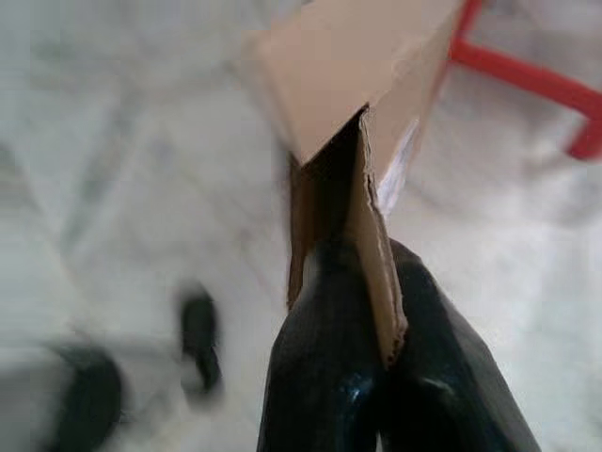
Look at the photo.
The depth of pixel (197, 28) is 84.2 cm.
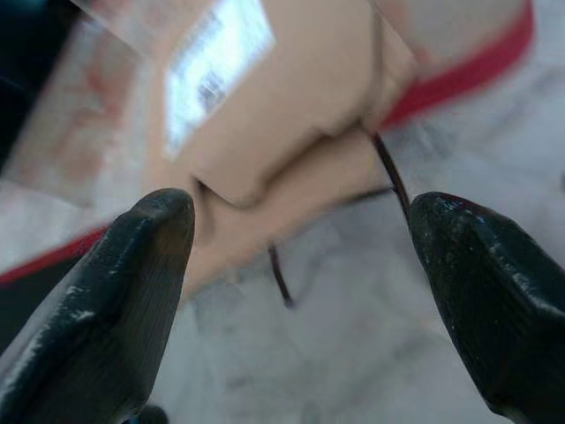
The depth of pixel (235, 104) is 17.4 cm.
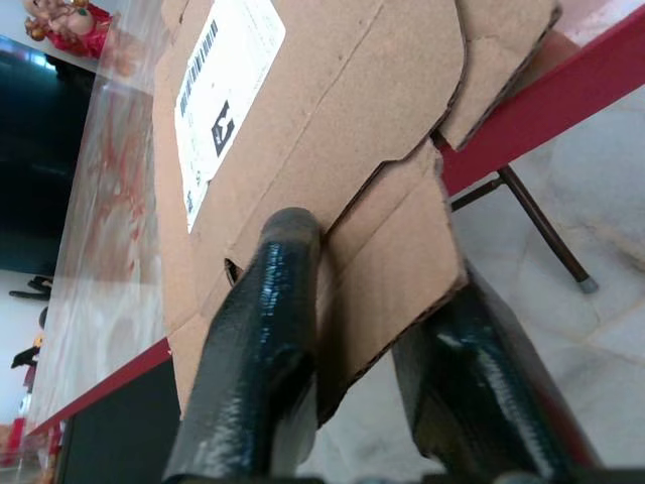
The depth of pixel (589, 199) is 75.2 cm.
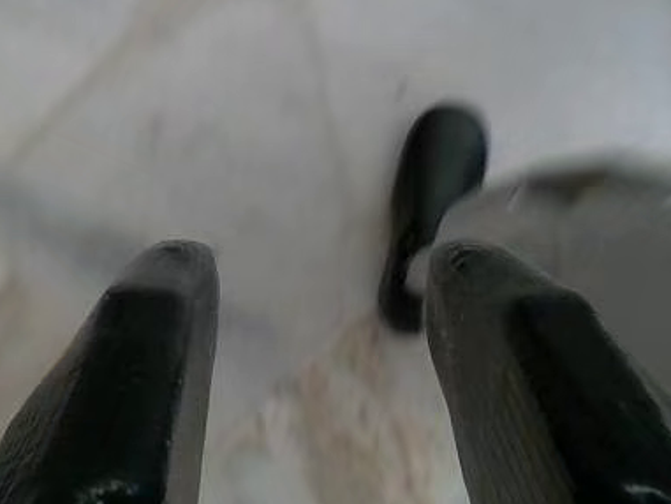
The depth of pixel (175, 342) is 6.8 cm.
